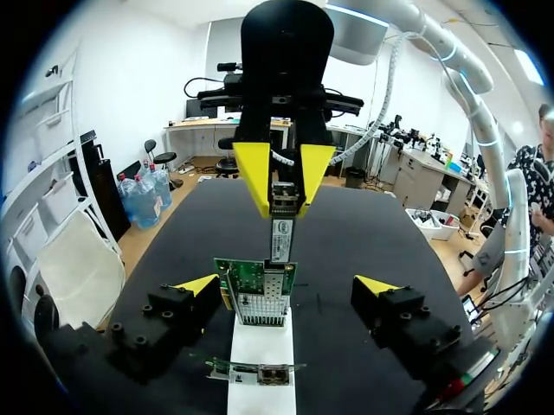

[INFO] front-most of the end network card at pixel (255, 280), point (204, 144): the end network card at pixel (255, 280)
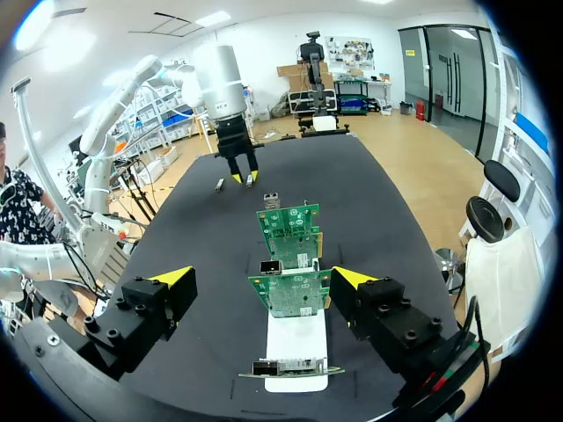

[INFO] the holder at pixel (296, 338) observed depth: 0.20 metres
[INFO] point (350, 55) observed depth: 2.69 metres
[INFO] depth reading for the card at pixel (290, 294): 0.15 metres
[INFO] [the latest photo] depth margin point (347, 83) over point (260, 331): 2.73 metres
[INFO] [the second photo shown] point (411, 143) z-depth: 2.00 metres
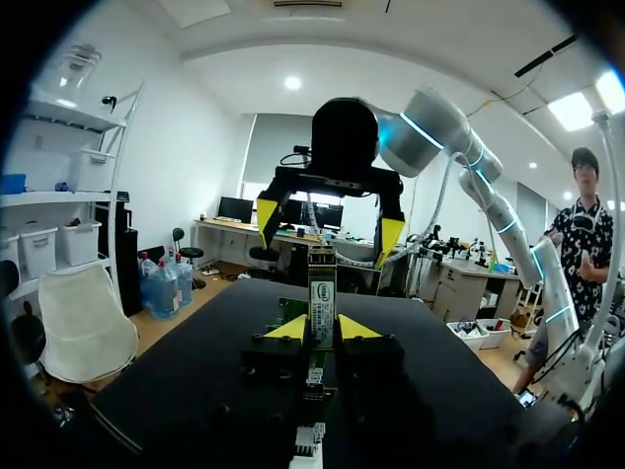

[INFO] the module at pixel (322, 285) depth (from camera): 0.12 metres
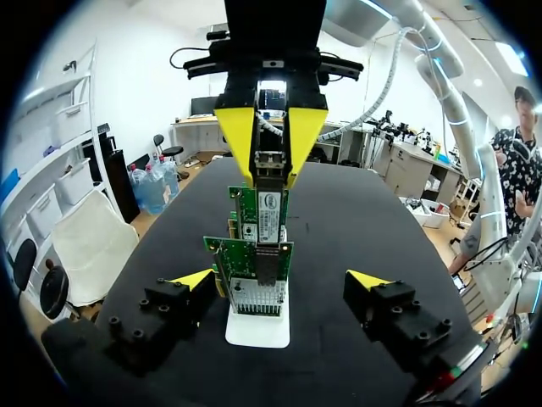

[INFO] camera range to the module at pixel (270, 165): 0.08 metres
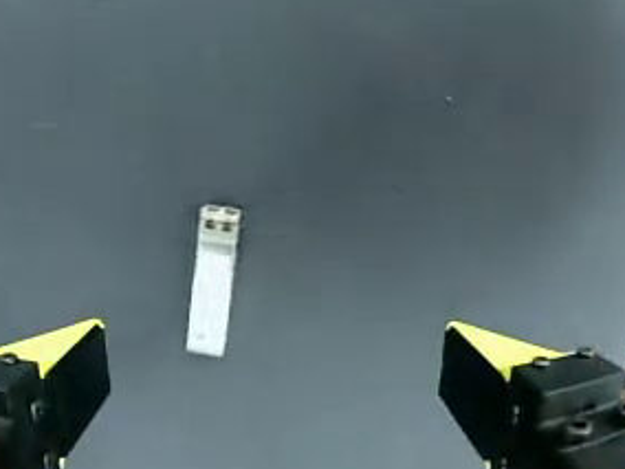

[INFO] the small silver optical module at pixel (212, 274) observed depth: 0.16 metres
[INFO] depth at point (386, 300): 0.17 metres
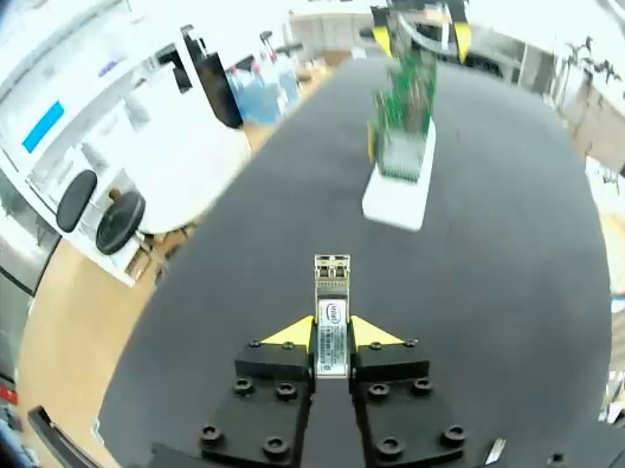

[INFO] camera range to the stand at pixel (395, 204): 0.32 metres
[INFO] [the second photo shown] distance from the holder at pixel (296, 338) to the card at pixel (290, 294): 0.11 metres
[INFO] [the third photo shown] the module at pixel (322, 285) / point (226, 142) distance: 3.48 metres
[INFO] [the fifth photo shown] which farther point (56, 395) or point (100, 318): point (100, 318)
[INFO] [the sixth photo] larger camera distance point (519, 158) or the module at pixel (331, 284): point (519, 158)
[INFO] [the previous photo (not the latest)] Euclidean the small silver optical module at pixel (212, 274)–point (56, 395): 0.09 metres
